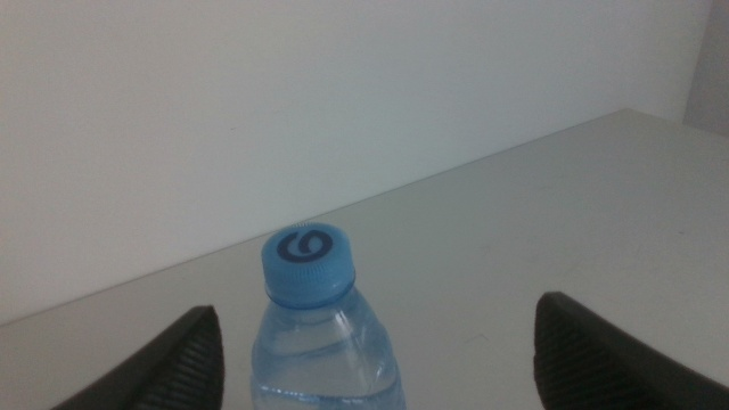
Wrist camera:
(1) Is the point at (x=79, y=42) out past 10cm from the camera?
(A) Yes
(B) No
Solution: (A) Yes
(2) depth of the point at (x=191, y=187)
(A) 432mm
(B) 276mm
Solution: (A) 432mm
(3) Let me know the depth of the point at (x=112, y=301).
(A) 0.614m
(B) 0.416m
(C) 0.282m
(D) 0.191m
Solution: (B) 0.416m
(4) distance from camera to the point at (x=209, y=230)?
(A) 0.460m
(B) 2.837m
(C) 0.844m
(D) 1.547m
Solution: (A) 0.460m
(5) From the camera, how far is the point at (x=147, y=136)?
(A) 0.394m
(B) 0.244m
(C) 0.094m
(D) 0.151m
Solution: (A) 0.394m
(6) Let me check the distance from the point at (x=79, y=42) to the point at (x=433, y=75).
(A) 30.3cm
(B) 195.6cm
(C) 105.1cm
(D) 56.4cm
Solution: (A) 30.3cm
